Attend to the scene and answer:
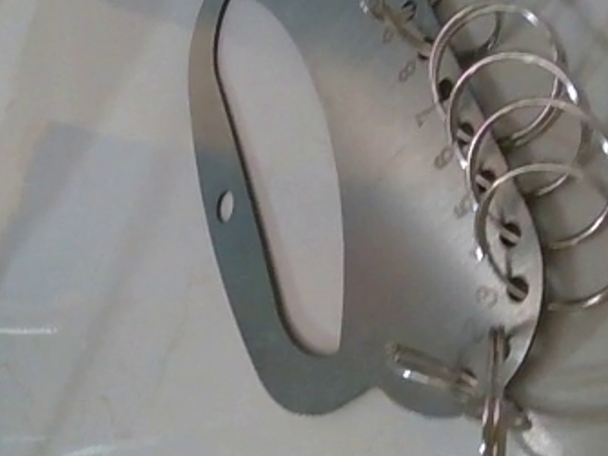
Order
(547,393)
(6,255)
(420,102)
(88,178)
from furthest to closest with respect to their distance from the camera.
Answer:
(6,255) → (88,178) → (420,102) → (547,393)

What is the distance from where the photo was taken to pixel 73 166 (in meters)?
0.266

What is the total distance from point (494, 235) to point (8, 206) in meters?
0.260

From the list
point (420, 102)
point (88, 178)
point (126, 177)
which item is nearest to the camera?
point (420, 102)

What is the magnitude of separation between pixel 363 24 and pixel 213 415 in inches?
3.80

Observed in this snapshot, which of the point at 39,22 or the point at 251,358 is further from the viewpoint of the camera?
the point at 39,22

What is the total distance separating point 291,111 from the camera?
0.536 ft

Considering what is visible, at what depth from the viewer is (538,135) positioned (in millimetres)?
110

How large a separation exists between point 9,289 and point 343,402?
0.212 metres

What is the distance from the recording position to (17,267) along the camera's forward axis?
30.2 cm

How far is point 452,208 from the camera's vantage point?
0.397ft

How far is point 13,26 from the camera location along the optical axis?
34.8cm

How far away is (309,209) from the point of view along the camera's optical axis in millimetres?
153

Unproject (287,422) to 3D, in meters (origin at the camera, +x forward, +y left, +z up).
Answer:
(0.150, 0.003, -0.041)

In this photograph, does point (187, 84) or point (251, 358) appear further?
point (187, 84)

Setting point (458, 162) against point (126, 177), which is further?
point (126, 177)

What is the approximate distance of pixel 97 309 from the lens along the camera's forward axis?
0.766 feet

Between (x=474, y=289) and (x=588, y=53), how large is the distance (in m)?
0.041

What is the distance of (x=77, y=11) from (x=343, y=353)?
0.658 ft

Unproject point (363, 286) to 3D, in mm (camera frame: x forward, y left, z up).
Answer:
(136, -12, -11)

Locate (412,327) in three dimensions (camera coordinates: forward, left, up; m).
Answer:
(0.125, -0.019, -0.018)

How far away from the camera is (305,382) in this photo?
0.481ft

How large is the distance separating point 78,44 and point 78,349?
114mm
